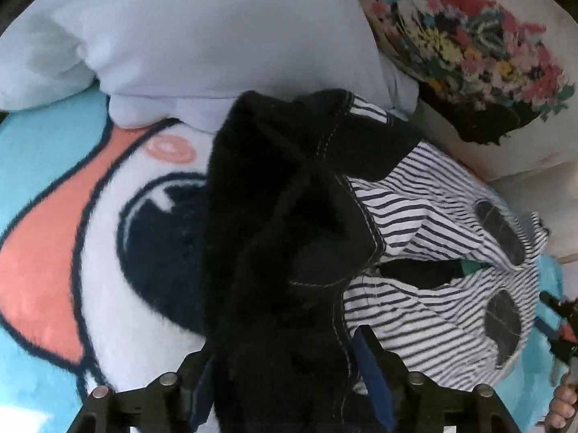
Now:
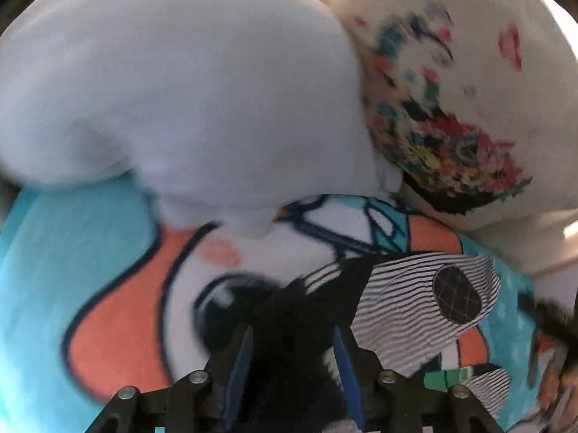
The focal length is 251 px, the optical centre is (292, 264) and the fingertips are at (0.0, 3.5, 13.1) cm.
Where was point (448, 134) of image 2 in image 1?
[463, 11]
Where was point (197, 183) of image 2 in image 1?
[148, 68]
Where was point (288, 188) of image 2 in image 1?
[257, 69]
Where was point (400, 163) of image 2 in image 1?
[413, 68]
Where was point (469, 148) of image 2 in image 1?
[493, 32]
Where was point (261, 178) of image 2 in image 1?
[222, 57]
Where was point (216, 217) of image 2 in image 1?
[172, 110]
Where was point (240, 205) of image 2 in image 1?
[198, 94]
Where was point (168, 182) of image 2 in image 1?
[118, 71]
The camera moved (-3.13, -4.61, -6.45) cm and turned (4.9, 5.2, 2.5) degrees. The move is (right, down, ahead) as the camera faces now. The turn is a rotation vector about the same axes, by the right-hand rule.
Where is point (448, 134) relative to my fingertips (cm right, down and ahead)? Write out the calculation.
Match in image 1: (463, 11)
Lens distortion: too large to triangulate
Estimated depth ≈ 14.2 cm
Right of the camera ≈ 11.7 cm
Down from the camera ≈ -9.8 cm
Offset = (right, down, depth) - fingertips = (11.7, -9.8, 14.2) - (0.0, 3.5, 13.1) = (11.7, -13.3, 1.1) cm
Would the fingertips close on that exact spot? no
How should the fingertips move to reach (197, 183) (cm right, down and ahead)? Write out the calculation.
Match in image 1: (148, 68)
Lens distortion: too large to triangulate
Estimated depth ≈ 15.0 cm
Right of the camera ≈ -6.3 cm
Down from the camera ≈ -5.4 cm
Offset = (right, down, depth) - fingertips = (-6.3, -5.4, 15.0) - (0.0, 3.5, 13.1) = (-6.3, -8.9, 1.9) cm
Would the fingertips close on that exact spot? no
